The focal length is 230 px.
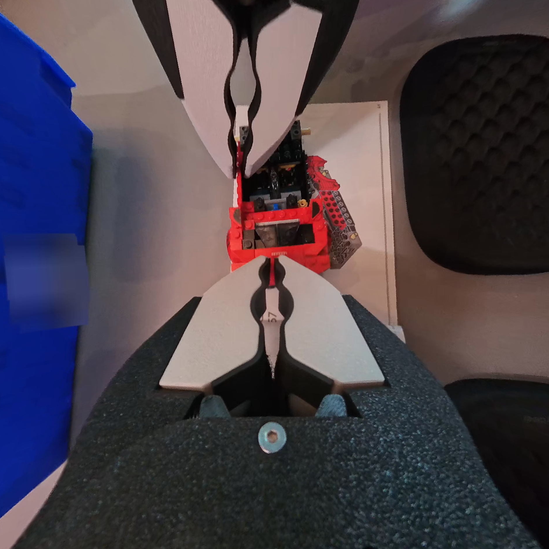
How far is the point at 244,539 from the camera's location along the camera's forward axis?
0.124 feet

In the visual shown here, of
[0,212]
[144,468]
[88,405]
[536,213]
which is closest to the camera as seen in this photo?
[144,468]

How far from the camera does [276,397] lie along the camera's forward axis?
0.17 metres

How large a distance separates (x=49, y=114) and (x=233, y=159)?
0.13 meters

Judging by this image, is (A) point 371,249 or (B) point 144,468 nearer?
(B) point 144,468

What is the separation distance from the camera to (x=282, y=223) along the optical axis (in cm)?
16.6

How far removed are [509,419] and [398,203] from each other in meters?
0.16

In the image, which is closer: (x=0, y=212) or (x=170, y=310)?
(x=0, y=212)

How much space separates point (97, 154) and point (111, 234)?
0.252 ft

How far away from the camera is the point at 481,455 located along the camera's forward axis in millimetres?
146

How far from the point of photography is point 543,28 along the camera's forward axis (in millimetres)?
197

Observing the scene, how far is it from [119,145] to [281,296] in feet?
0.71

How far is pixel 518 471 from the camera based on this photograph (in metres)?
0.14

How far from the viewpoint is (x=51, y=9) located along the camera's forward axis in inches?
9.07

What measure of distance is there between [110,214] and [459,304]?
0.29 m

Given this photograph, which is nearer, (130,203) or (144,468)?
(144,468)

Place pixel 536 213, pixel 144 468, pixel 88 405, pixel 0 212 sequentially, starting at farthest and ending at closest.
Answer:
pixel 88 405
pixel 536 213
pixel 0 212
pixel 144 468

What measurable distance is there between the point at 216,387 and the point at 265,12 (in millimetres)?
151

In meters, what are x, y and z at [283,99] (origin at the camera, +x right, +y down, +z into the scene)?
(0.005, -0.094, 0.125)

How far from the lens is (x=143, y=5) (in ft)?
0.30

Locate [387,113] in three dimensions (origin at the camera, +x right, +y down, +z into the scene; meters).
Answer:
(0.095, -0.135, 0.197)

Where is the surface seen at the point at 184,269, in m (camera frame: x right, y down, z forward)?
(-0.074, -0.004, 0.191)

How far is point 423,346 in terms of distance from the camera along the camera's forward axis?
0.17m
